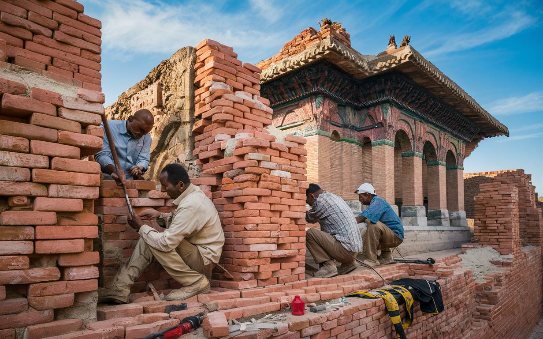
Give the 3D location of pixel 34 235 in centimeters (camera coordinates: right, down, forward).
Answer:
(-144, 40, 226)

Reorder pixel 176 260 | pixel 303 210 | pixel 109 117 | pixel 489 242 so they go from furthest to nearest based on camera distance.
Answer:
pixel 489 242
pixel 109 117
pixel 303 210
pixel 176 260

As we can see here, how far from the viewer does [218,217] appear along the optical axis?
3443mm

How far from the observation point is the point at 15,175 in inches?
87.8

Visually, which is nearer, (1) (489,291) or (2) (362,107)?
(1) (489,291)

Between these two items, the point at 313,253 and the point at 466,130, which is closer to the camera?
the point at 313,253

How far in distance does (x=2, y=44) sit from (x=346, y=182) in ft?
30.0

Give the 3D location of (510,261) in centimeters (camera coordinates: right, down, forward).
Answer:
(569, 220, 888)

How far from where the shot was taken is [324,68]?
9367 millimetres

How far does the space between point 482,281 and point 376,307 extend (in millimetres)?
4731

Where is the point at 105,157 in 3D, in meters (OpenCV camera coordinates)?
(-1.63, -0.12, 3.67)

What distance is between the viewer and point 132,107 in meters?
5.92

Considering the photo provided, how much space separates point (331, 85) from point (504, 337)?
699 cm

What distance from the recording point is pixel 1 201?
7.30 ft

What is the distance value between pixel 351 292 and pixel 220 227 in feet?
5.94

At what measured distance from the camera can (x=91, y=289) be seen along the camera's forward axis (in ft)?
8.04

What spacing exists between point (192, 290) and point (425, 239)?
919 cm

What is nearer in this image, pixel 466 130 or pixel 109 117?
pixel 109 117

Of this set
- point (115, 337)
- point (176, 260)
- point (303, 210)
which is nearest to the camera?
point (115, 337)

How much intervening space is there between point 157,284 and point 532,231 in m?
13.7

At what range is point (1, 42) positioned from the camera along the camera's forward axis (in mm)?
2395

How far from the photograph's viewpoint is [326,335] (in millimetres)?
3314

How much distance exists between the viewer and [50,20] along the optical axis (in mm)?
2826
